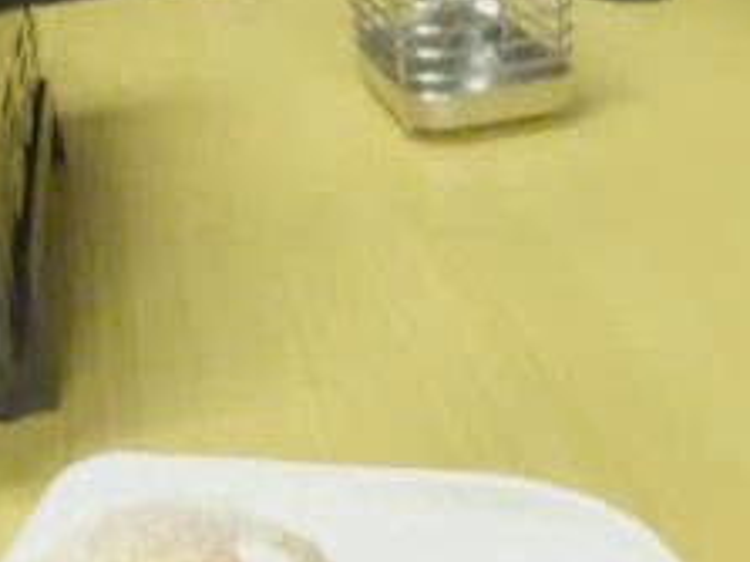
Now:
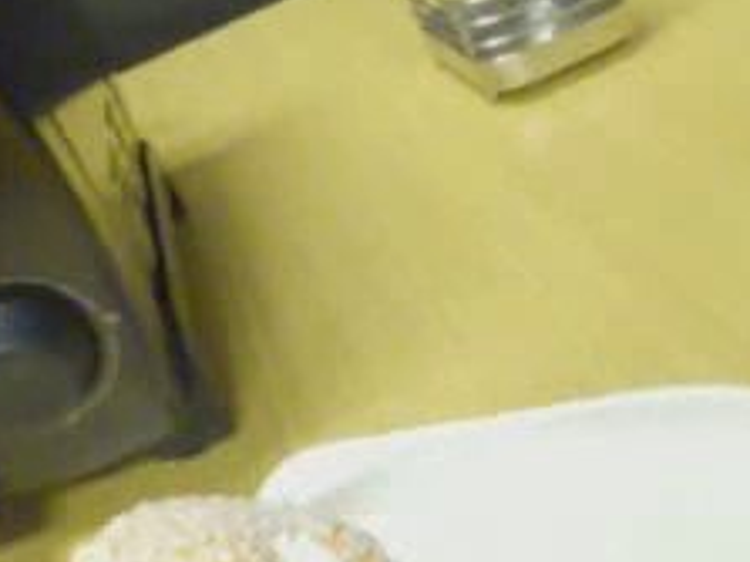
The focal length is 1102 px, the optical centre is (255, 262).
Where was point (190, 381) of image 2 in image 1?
[24, 345]
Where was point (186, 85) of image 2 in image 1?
[105, 36]
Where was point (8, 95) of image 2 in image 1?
out of view
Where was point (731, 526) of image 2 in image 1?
out of view
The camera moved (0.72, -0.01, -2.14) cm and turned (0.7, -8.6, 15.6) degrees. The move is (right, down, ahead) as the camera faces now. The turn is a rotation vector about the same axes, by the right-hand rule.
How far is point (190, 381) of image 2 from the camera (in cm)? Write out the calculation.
Match in image 1: (24, 345)
Lens distortion: too large to triangulate
Depth by eye ≈ 29.4 cm
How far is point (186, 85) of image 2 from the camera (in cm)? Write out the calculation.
Match in image 1: (105, 36)
Lens distortion: too large to triangulate
Depth by eye ≈ 61.4 cm
